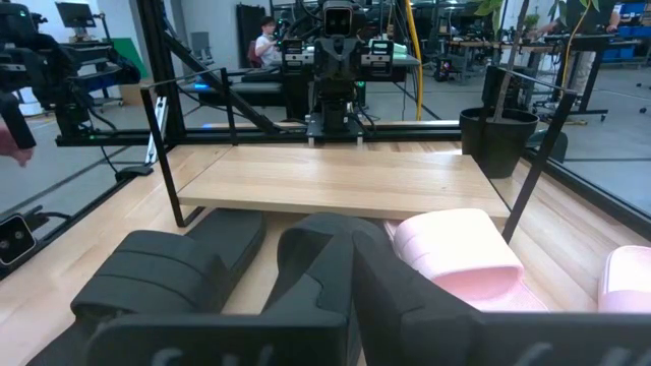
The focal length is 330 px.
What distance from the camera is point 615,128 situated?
12.349 ft

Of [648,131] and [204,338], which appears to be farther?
[648,131]

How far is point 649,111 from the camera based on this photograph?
4.34 metres

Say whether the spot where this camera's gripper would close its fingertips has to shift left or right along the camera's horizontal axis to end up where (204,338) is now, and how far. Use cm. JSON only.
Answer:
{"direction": "left", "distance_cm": 2.3}

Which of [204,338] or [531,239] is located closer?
[204,338]

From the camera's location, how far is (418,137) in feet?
2.43

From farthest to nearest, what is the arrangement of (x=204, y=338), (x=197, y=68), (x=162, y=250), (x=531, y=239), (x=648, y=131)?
1. (x=648, y=131)
2. (x=197, y=68)
3. (x=531, y=239)
4. (x=162, y=250)
5. (x=204, y=338)

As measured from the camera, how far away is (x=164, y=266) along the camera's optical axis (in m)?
0.26

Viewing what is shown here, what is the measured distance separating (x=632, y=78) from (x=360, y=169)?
23.111 ft

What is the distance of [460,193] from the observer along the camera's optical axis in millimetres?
405

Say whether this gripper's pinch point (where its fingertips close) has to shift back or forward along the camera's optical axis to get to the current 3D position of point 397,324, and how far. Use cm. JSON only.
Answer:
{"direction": "back", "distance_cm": 4.5}

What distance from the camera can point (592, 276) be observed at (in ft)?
1.09

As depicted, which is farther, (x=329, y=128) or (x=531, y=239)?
(x=329, y=128)

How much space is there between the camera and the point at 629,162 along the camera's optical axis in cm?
293.6

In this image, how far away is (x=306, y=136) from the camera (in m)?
0.73

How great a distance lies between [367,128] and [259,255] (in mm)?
490

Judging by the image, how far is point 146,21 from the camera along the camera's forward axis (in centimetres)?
63.4

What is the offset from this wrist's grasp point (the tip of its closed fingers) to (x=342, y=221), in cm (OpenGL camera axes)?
(0.6, -1.6, -20.9)

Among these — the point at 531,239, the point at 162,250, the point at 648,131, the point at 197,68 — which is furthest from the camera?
the point at 648,131

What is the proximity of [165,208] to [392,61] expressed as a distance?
0.43 metres

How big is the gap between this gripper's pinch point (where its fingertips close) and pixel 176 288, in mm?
198

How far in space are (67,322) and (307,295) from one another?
336mm

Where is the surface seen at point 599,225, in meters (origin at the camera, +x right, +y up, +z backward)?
(0.353, -0.051, -0.419)

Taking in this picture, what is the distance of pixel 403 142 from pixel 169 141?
521mm

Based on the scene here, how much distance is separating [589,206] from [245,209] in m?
0.48

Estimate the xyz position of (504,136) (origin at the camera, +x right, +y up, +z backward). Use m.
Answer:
(0.280, 0.076, -0.512)

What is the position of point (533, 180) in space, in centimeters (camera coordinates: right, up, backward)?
(21.0, 0.5, -33.0)
